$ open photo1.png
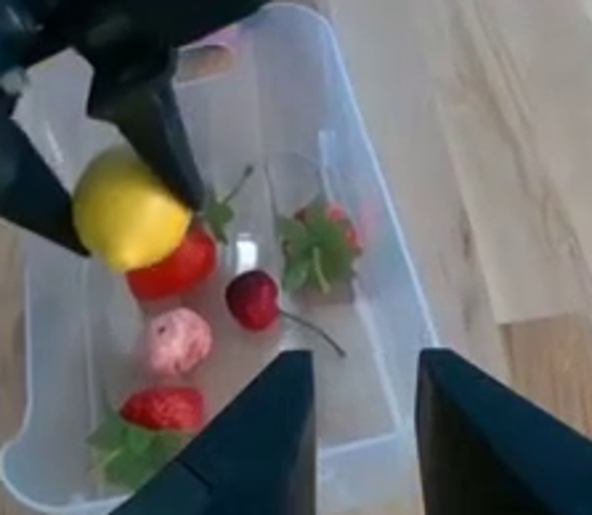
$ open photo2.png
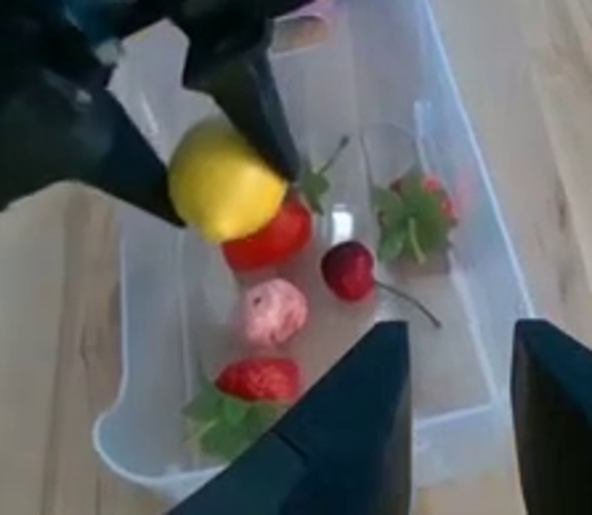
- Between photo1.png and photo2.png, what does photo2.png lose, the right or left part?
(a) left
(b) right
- b
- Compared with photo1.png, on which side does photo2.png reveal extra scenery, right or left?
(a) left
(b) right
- a
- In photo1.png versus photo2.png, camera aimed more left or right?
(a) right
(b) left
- a
